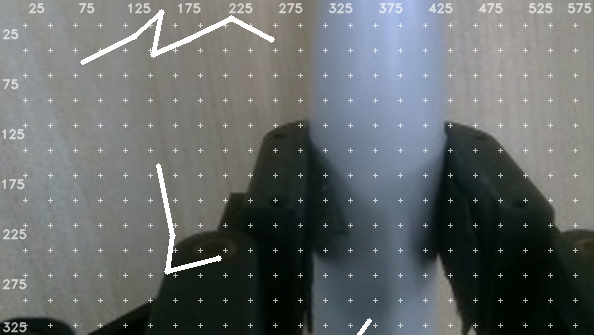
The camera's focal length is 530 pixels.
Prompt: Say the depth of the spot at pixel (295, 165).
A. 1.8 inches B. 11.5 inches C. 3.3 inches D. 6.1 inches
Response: C.

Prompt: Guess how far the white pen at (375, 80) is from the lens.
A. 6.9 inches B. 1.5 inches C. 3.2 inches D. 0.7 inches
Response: C.

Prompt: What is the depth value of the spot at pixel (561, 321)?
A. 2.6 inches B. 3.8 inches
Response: A.

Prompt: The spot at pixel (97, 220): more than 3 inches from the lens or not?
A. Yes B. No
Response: A.

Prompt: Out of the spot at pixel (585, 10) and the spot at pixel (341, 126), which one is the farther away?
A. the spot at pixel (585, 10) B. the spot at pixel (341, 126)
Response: A.

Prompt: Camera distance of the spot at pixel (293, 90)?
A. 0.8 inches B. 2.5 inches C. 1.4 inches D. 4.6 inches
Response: D.

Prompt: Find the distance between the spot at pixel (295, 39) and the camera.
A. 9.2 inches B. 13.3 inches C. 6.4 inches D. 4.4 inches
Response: D.

